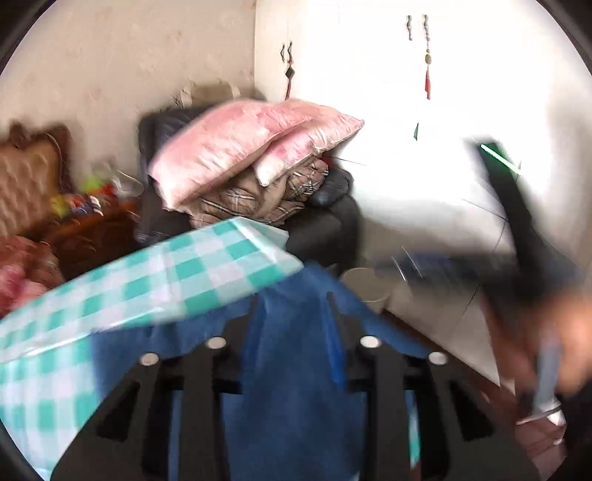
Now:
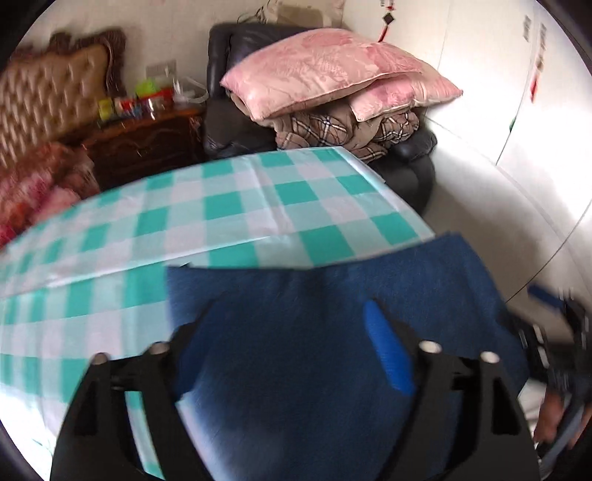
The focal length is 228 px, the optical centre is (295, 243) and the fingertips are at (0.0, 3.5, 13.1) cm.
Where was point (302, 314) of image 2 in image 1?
[162, 350]
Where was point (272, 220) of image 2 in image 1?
[167, 294]
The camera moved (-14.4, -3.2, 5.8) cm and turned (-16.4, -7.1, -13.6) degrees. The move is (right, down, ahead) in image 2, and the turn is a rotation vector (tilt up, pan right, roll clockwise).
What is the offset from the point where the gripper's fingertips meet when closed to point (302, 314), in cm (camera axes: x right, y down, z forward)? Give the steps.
Same point in image 1: (162, 350)
Lens distortion: too large to triangulate
Depth by eye ≈ 18.5 cm
Right of the camera ≈ 0.6 cm
Down from the camera ≈ 6.0 cm
From the fingertips = (right, down, depth) - fingertips = (0.6, 6.0, 18.5) - (0.0, 3.5, 13.1) = (0.6, 2.5, 5.4) cm
Is that point where the fingertips would close? no
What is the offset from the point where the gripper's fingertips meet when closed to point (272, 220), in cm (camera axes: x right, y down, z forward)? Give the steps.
Same point in image 1: (167, 294)
Lens distortion: too large to triangulate
Depth by eye ≈ 30.8 cm
Right of the camera = (x - centre x) × depth / focal length = (272 - 295) × 30.8 / 228 = -3.1 cm
Down from the camera = (y - centre y) × depth / focal length = (220 - 243) × 30.8 / 228 = -3.1 cm
From the fingertips = (right, down, depth) - fingertips = (-3.1, -3.1, 30.8) - (0.0, 3.5, 13.1) = (-3.1, -6.6, 17.7) cm
Is that point where the fingertips would close? no
